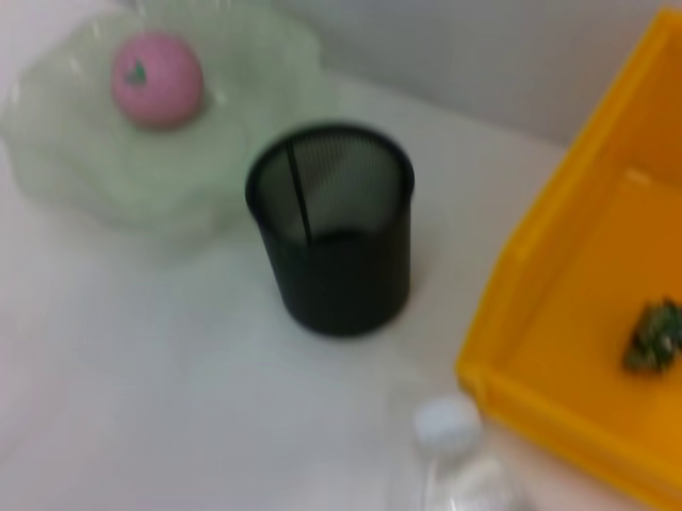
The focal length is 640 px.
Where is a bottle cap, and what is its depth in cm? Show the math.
Pixel: (448, 421)
Edges: (415, 440), (477, 414)
Span in the image = √((477 − 415)² + (440 − 414)²) = 67 px
Real span ≈ 3.6 cm
Distance from the camera = focal length × real span ÷ span in the image = 640 × 3.6 ÷ 67 = 34.4 cm
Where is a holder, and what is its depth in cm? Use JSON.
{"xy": [336, 245], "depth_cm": 30.0}
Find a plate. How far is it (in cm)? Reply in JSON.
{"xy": [64, 139], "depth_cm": 42.3}
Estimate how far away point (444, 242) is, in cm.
40.5
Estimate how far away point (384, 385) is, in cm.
35.5
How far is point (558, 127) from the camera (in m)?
0.438
